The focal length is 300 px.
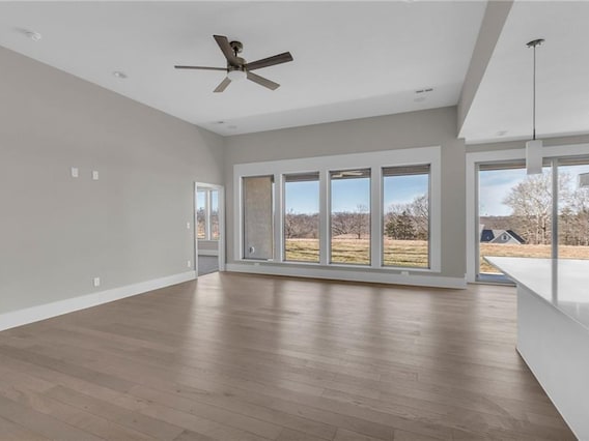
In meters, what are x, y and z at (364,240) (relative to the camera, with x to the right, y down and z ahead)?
(1.45, 0.42, 6.42)

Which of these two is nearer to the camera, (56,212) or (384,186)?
(56,212)

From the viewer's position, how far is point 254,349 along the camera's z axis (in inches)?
116

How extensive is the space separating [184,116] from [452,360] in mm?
5848

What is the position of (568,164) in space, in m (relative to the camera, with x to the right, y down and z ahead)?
(4.96, -1.02, 5.75)

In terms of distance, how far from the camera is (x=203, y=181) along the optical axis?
674cm

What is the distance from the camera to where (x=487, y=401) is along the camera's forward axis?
85.3 inches

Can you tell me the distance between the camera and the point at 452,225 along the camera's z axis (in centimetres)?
569

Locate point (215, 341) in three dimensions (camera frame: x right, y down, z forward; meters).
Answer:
(-0.83, 1.26, 3.14)

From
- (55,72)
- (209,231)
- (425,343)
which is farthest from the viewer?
(209,231)

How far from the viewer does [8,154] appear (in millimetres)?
3462

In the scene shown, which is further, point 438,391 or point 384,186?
point 384,186

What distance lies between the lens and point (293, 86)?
4.61 meters

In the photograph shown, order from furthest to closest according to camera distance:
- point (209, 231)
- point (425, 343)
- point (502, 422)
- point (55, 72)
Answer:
1. point (209, 231)
2. point (55, 72)
3. point (425, 343)
4. point (502, 422)

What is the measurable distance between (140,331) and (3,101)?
124 inches

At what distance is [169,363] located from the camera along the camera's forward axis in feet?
8.65

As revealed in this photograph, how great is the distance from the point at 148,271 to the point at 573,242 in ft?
25.0

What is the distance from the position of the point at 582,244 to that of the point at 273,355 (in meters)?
6.01

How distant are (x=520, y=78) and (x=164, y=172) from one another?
543 cm

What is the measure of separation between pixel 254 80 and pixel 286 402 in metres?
3.34

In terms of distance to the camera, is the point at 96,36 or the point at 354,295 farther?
the point at 354,295

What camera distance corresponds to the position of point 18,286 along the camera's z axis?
140 inches

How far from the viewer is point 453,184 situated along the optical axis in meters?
5.69
